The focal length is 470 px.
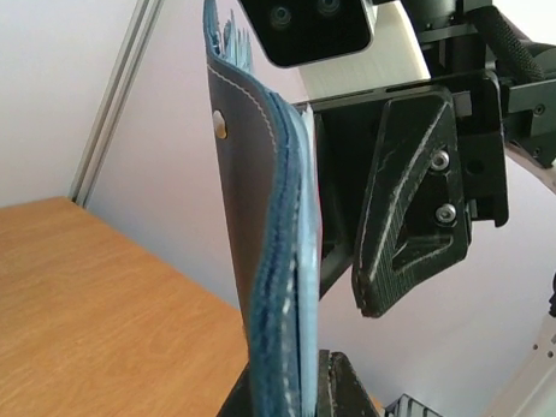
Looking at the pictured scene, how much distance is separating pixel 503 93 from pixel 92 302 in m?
0.62

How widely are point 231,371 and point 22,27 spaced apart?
1.856 feet

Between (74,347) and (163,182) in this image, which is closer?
(74,347)

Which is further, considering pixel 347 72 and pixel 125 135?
pixel 125 135

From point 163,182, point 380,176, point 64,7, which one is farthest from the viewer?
point 163,182

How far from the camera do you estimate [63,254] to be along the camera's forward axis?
75.4 centimetres

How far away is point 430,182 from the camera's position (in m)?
0.17

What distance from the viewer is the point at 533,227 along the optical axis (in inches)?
27.88

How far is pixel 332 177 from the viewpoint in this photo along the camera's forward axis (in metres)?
0.19

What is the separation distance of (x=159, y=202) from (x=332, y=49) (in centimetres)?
76.7

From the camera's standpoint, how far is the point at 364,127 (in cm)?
17.9

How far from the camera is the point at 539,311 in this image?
0.73m

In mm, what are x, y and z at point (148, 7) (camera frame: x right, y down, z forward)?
(-224, -349, 825)

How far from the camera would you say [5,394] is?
1.625 ft

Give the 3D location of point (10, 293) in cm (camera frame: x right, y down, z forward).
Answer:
(-35.2, 11.2, 62.7)

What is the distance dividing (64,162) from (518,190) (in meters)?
0.78

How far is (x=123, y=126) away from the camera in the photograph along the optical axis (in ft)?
2.94

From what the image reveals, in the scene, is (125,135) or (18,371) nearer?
(18,371)

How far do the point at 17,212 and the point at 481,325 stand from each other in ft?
2.61

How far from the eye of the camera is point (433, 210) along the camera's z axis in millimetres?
172

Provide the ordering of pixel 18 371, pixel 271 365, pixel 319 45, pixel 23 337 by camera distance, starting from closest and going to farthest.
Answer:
pixel 271 365 < pixel 319 45 < pixel 18 371 < pixel 23 337

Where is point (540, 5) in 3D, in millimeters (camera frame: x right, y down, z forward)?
(370, -286, 645)

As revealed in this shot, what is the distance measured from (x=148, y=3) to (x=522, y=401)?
80.6cm
